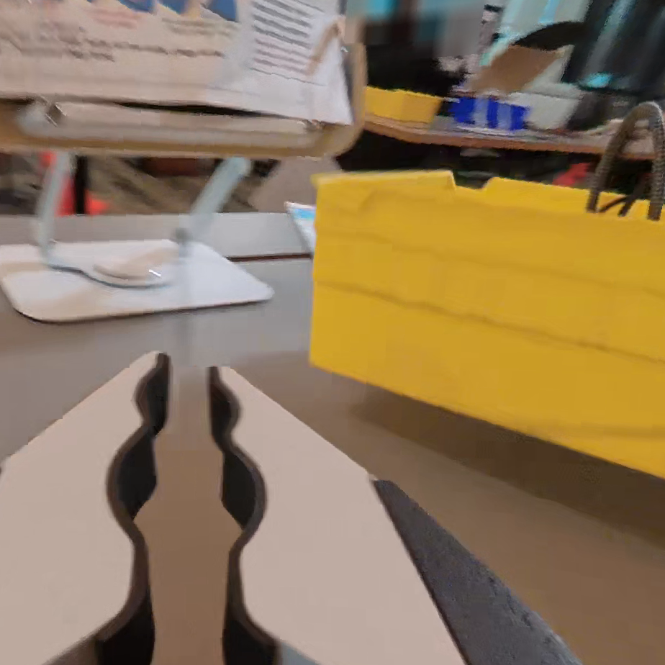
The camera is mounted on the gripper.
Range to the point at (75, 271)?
about 486mm
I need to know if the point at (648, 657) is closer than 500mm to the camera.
yes
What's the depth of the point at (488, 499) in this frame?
about 326mm
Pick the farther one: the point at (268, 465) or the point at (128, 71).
the point at (128, 71)
